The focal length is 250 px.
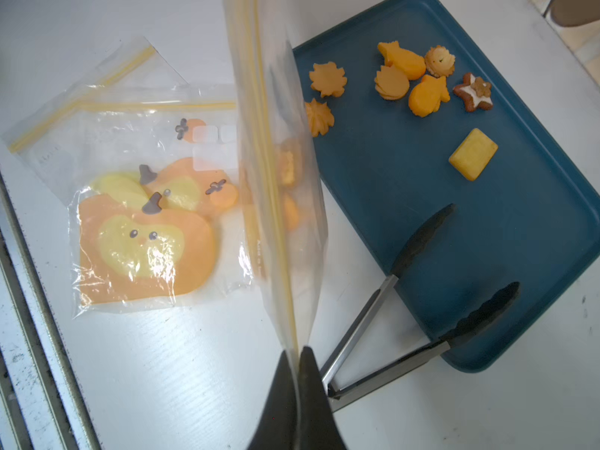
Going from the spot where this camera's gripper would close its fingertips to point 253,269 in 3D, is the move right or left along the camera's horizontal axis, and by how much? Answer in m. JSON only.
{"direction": "left", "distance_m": 0.045}

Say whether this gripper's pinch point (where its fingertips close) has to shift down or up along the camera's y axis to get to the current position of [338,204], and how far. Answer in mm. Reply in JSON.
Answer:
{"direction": "up", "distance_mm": 70}

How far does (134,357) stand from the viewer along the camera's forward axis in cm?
22.9

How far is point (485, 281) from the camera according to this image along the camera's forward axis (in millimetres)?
284

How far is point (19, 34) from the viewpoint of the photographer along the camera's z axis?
0.277m

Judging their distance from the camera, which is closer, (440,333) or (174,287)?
(174,287)

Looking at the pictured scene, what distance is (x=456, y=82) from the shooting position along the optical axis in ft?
1.090

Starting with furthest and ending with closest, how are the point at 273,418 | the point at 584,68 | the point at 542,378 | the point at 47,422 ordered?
the point at 584,68 → the point at 542,378 → the point at 47,422 → the point at 273,418

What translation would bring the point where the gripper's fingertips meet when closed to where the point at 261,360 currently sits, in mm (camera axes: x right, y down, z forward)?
(-35, 72, 147)

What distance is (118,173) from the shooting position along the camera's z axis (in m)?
0.258

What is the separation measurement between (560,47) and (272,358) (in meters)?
0.568

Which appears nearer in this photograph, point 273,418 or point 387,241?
point 273,418

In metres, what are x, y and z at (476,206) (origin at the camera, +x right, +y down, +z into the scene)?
(0.205, -0.021, 0.301)

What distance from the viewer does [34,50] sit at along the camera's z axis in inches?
10.83

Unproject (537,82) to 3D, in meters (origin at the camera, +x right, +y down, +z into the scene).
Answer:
(0.332, -0.186, 0.360)

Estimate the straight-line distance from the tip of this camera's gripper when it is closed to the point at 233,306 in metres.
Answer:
0.167

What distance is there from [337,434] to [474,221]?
30.8 centimetres

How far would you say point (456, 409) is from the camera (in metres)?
0.259

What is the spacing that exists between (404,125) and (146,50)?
321 mm

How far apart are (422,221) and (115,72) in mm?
384

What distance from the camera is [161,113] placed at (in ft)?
0.910

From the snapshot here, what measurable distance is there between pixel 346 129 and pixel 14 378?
1.276ft

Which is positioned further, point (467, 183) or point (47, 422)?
point (467, 183)

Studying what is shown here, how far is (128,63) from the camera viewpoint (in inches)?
11.20

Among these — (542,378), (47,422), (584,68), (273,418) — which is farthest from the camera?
(584,68)

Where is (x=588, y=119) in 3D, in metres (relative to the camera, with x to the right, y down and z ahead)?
(0.401, -0.138, 0.360)

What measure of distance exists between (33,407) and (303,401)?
287mm
